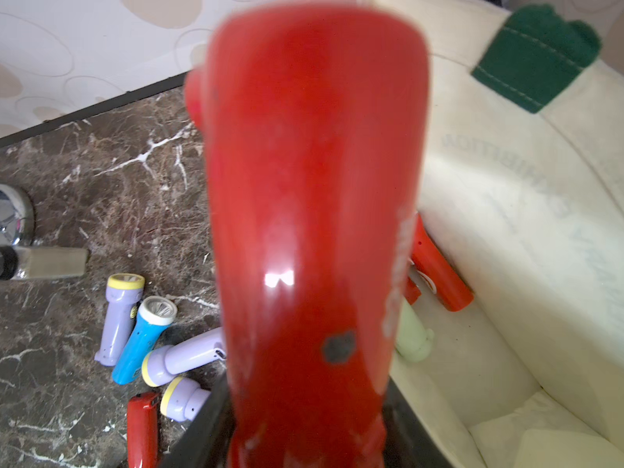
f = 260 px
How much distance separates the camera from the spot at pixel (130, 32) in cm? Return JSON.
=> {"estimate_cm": 36.6}
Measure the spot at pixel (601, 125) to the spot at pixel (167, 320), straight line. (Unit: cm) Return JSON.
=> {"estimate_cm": 43.7}
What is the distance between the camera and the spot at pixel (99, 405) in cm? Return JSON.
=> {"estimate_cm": 40.4}
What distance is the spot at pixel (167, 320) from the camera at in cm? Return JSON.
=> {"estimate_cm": 35.8}
